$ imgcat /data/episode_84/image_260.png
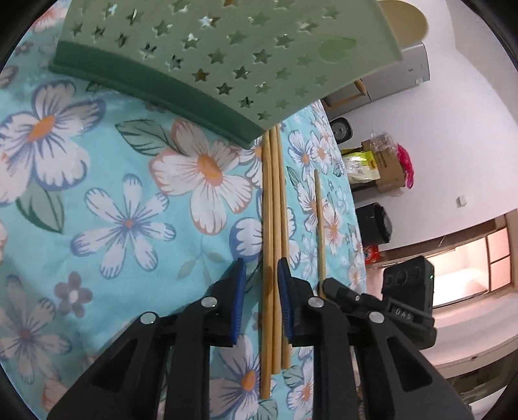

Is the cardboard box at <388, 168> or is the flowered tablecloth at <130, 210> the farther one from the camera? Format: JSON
{"result": "cardboard box"}
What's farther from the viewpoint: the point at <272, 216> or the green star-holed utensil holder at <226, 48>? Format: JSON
{"result": "point at <272, 216>"}
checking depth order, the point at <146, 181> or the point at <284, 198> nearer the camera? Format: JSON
{"result": "point at <146, 181>"}
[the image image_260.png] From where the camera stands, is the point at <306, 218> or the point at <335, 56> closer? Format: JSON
{"result": "point at <335, 56>"}
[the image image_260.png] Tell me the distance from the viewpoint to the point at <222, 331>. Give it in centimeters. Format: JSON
{"result_cm": 6.7}
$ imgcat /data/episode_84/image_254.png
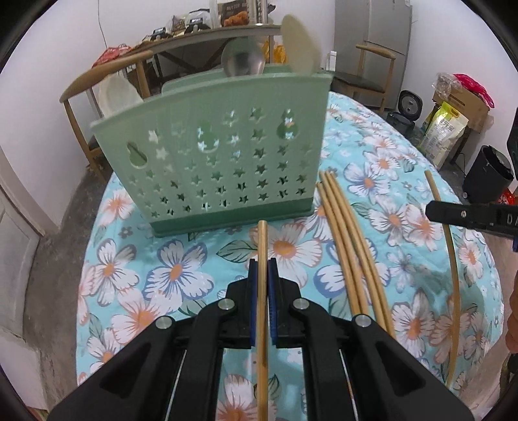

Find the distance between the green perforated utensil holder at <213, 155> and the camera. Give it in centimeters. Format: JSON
{"result_cm": 14.5}
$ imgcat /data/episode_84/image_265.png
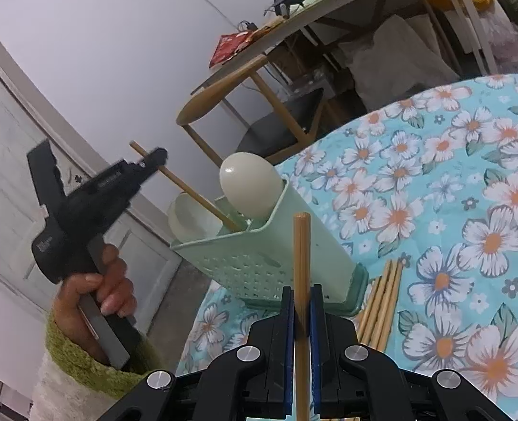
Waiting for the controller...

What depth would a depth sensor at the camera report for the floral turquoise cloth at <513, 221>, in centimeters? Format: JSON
{"result_cm": 18.9}
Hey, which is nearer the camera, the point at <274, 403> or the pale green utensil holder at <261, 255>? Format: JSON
{"result": "point at <274, 403>"}
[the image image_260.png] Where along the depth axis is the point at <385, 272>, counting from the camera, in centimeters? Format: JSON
{"result_cm": 25.4}
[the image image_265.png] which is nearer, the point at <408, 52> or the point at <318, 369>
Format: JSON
{"result": "point at <318, 369>"}
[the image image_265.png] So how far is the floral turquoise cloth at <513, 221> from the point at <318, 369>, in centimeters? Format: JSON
{"result_cm": 24.3}
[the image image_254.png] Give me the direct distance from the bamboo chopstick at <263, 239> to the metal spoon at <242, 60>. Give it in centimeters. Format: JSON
{"result_cm": 14.5}
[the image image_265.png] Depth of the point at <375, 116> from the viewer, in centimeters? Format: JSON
{"result_cm": 43.4}
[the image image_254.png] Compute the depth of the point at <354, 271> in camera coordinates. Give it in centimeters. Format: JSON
{"result_cm": 16.1}
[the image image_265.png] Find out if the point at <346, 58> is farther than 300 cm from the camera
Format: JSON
{"result": false}
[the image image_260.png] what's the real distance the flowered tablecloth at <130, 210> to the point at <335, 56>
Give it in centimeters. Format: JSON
{"result_cm": 13.7}
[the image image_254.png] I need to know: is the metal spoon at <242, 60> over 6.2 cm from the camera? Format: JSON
{"result": true}
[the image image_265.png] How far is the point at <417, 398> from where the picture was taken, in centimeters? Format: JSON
{"result_cm": 5.7}
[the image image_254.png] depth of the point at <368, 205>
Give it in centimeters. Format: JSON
{"result_cm": 21.1}
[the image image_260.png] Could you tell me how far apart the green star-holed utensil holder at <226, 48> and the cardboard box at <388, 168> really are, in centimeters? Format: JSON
{"result_cm": 183.1}
